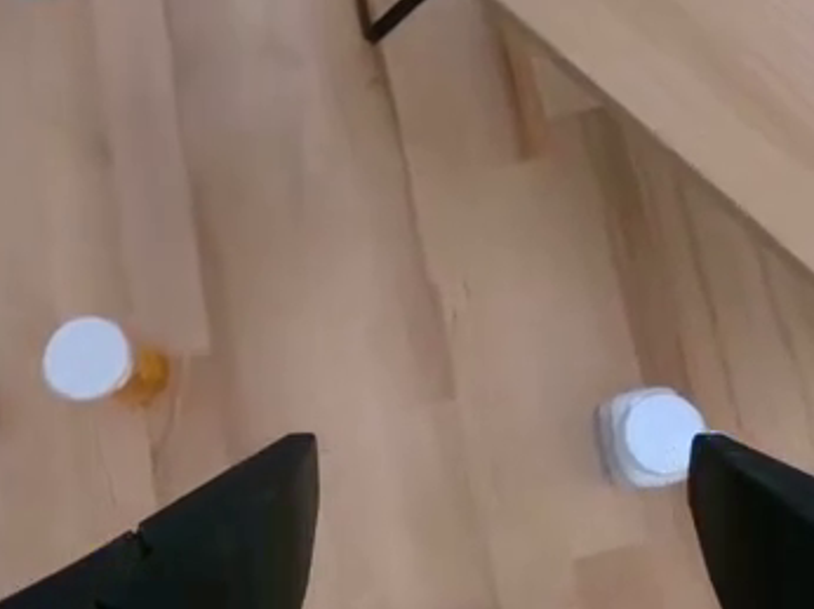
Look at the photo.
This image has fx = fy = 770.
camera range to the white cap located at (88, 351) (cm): 39.6
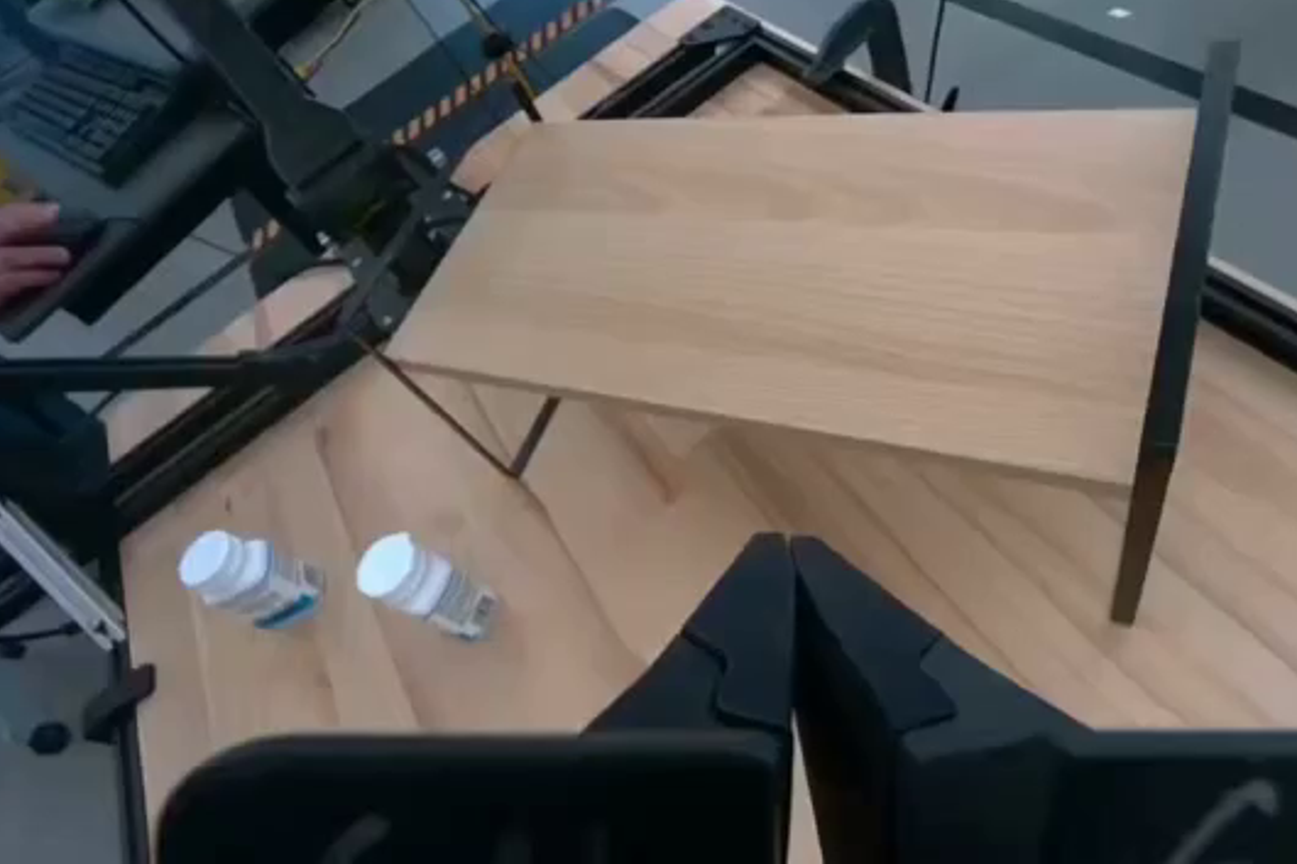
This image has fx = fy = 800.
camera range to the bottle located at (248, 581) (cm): 52.3
